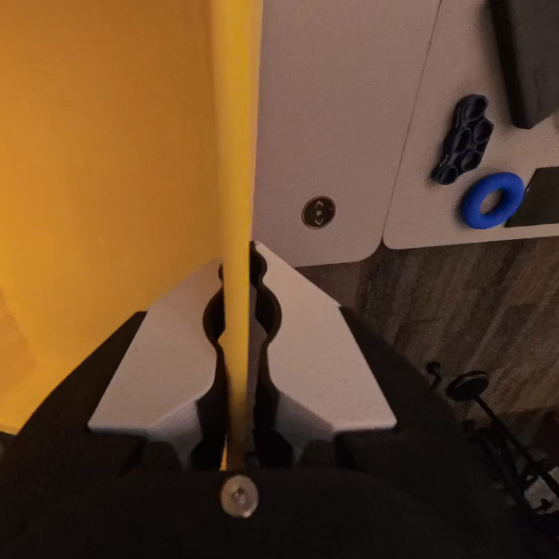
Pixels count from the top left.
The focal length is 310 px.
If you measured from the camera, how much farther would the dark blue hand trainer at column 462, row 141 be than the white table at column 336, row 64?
Approx. 0.090 m.

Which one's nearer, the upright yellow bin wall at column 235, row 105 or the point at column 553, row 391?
The upright yellow bin wall at column 235, row 105.

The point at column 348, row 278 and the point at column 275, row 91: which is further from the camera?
The point at column 348, row 278.

